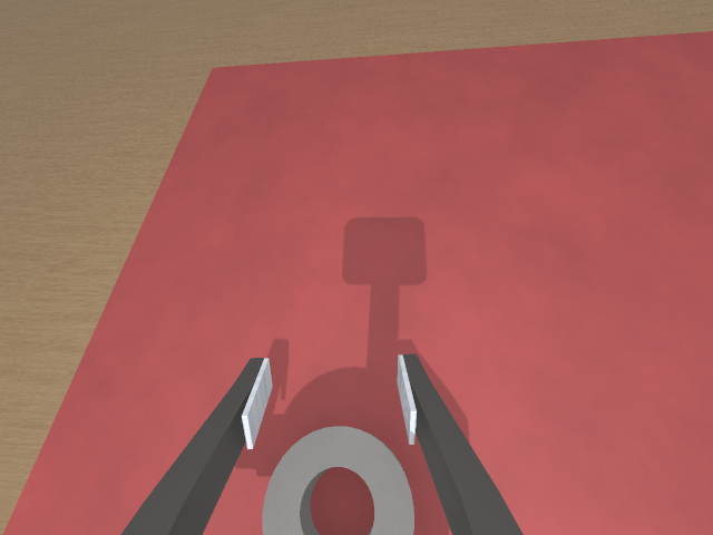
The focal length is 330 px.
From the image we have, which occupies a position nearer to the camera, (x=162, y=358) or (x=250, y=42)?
(x=162, y=358)

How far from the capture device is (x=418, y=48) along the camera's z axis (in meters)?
1.77

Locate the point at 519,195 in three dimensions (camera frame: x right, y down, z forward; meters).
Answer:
(0.112, -0.049, 0.227)

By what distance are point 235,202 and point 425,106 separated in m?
0.17

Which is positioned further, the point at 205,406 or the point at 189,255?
the point at 189,255

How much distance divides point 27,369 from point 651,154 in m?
1.69

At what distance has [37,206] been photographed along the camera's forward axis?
153.1 centimetres

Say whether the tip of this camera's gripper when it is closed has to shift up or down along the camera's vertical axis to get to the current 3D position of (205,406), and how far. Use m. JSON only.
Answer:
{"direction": "down", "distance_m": 0.028}

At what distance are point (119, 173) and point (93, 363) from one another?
174.7 centimetres

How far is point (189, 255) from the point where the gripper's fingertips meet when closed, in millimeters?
143

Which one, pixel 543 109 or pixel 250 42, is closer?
pixel 543 109

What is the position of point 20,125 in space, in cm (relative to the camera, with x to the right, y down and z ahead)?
(-187.6, -79.3, 185.6)

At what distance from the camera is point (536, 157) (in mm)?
241

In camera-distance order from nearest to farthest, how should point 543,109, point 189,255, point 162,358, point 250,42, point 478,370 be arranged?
point 478,370 → point 162,358 → point 189,255 → point 543,109 → point 250,42

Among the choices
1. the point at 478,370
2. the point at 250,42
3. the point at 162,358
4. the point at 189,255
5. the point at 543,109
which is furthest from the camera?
the point at 250,42

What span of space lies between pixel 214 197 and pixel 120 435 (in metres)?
0.17

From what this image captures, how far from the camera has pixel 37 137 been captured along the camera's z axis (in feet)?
5.85

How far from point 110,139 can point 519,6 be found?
231.6cm

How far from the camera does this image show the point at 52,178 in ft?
5.28

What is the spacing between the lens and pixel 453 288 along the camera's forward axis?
0.661 ft

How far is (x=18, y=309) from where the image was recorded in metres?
1.27

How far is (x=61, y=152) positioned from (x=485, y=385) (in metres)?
2.29

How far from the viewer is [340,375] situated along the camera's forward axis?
0.18 m

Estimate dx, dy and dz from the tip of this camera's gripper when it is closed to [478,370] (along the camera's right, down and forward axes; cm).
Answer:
(7.6, 0.5, 1.8)

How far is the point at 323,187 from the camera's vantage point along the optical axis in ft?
0.82

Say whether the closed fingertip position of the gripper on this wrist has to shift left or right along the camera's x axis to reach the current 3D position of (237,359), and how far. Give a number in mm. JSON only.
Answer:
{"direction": "left", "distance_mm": 59}

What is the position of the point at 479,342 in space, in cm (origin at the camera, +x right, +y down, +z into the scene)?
(6.8, 4.2, 18.5)
